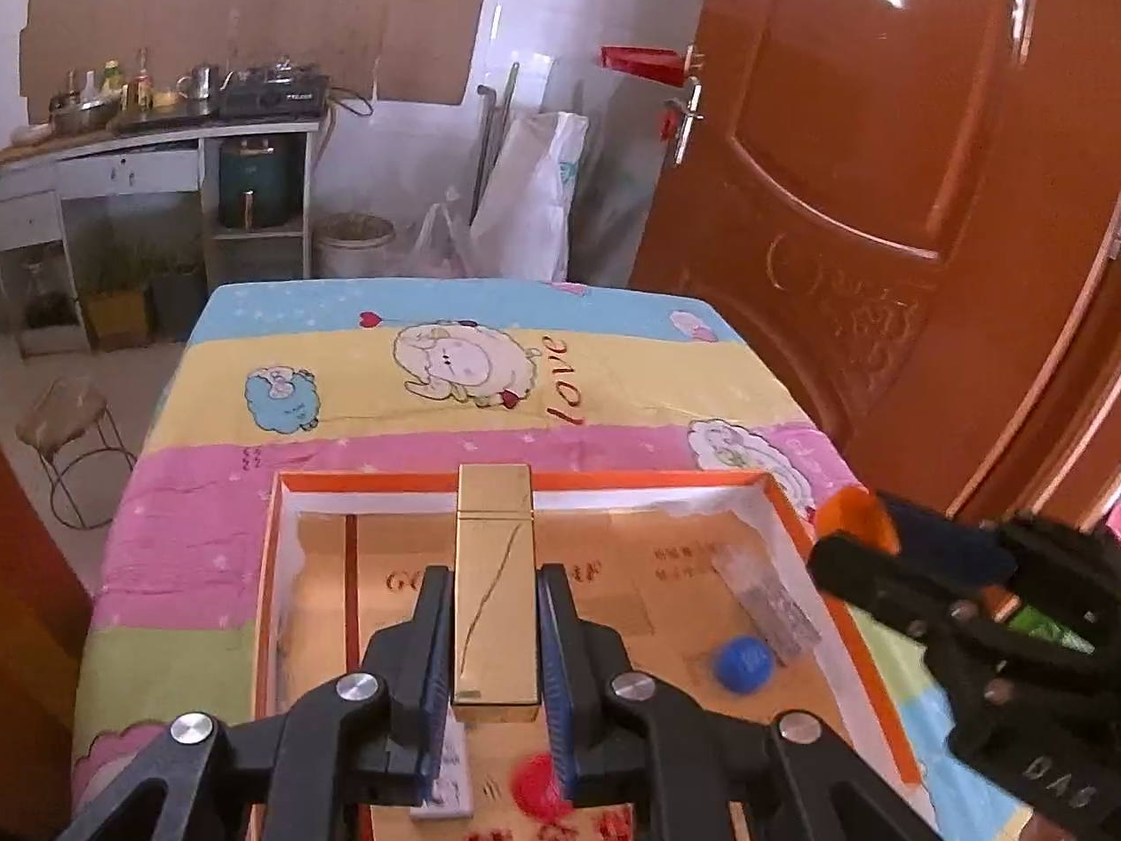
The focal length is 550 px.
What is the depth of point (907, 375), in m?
0.543
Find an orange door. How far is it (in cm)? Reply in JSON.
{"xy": [903, 132], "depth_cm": 46.6}
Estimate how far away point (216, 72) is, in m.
1.403
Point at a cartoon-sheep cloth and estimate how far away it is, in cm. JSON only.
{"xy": [468, 363], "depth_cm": 41.7}
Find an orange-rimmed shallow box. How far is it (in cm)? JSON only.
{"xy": [636, 708], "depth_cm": 7.4}
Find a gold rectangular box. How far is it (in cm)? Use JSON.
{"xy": [496, 585], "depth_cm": 11.6}
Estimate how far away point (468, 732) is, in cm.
20.7
